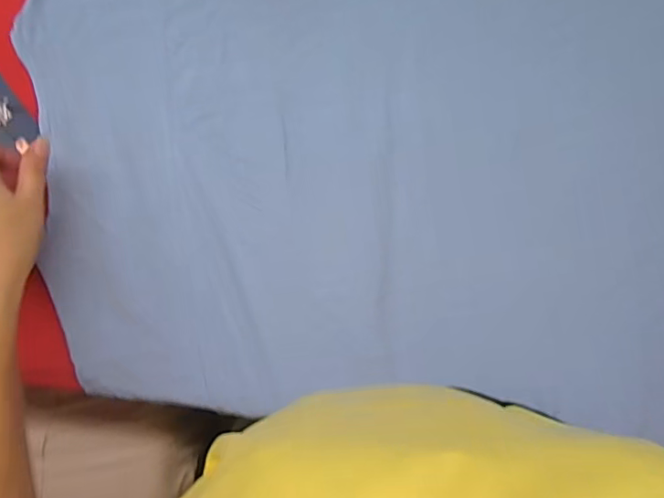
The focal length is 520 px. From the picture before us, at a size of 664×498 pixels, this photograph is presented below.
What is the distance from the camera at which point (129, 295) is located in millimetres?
402

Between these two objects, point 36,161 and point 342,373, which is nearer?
point 36,161

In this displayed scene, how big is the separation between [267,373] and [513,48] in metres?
0.32

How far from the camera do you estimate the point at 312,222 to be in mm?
420

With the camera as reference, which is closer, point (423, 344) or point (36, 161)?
point (36, 161)

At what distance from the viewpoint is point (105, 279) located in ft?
1.31

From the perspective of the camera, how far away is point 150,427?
62.4cm

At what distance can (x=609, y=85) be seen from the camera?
42.2 cm

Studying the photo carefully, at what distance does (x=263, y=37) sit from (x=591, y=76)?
0.25 meters

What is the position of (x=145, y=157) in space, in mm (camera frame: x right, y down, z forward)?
(-155, -76, 409)

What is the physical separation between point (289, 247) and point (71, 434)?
39.9cm

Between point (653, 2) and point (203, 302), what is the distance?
413 millimetres

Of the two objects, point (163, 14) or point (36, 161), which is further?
point (163, 14)

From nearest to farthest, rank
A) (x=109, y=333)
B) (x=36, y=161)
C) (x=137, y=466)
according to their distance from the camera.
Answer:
(x=36, y=161) < (x=109, y=333) < (x=137, y=466)

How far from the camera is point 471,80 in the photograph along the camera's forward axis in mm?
425

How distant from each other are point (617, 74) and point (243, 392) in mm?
377

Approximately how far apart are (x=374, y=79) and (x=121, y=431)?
1.661 feet

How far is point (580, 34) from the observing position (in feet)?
1.39

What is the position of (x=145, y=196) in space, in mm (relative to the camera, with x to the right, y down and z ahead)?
(-155, -44, 407)

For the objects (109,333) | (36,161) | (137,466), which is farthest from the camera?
(137,466)

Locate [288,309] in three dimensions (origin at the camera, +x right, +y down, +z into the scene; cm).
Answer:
(-3.8, 5.0, 42.2)

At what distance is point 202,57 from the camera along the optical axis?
41.6 cm

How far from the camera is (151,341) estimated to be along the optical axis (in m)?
0.41
